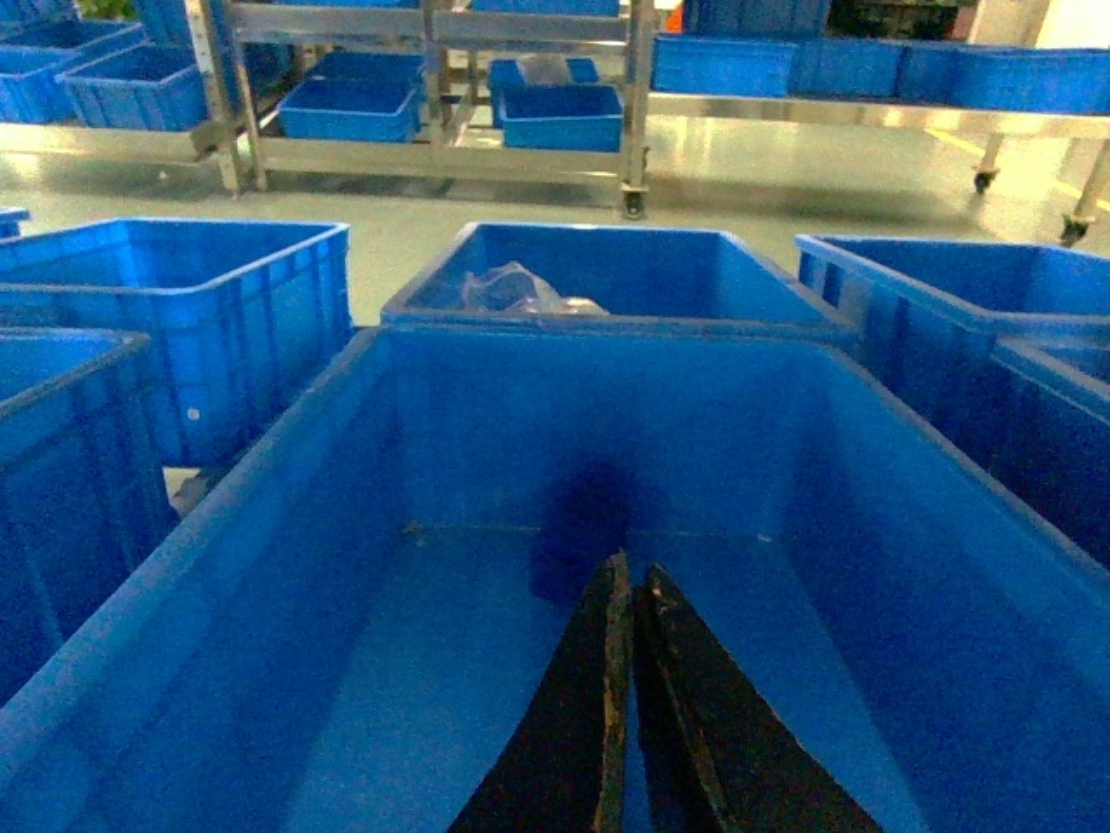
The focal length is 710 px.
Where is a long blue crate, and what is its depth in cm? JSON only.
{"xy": [807, 556], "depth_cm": 46.7}
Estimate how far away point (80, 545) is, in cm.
39.0
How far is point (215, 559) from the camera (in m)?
0.24
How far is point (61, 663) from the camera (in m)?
0.18
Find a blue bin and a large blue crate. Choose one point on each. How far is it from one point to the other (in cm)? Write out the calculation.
Blue bin: at (699, 287), depth ≈ 92.0 cm
Large blue crate: at (240, 302), depth ≈ 63.1 cm
Offset in the image plane ≈ 47.2 cm
Depth offset = 92.0 - 63.1 = 28.9 cm
Distance = √(offset in the image plane² + depth offset²) = √(47.2² + 28.9²) = 55.3 cm
